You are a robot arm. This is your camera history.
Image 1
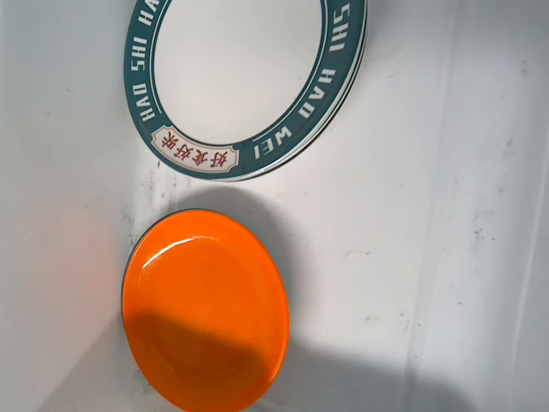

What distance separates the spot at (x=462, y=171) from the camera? 26.1cm.
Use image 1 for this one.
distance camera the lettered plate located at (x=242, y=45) 28.6cm.
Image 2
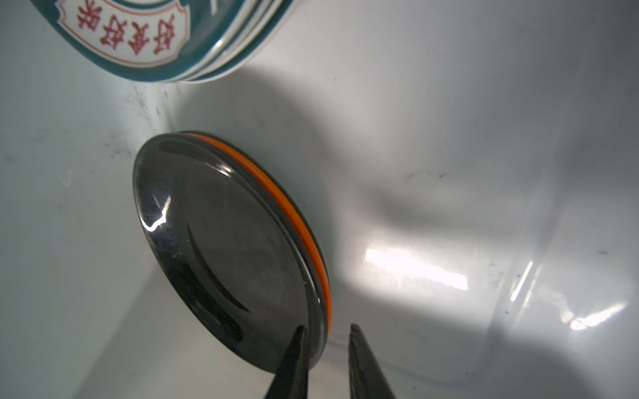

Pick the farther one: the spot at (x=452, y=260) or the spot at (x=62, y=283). The spot at (x=62, y=283).
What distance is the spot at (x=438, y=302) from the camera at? 11.2cm.
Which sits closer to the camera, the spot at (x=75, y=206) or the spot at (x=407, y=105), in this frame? The spot at (x=407, y=105).
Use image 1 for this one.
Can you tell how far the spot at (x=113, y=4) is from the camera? 28.5cm.
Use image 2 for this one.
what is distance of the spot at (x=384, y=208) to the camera 10.4cm.
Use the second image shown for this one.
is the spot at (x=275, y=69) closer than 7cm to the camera Nope.
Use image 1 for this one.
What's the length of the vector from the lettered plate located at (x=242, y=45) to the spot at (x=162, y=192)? 12.8cm.
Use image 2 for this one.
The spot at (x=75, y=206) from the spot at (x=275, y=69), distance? 14.9cm.
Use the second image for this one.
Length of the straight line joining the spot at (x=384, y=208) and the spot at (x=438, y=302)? 5.3cm.
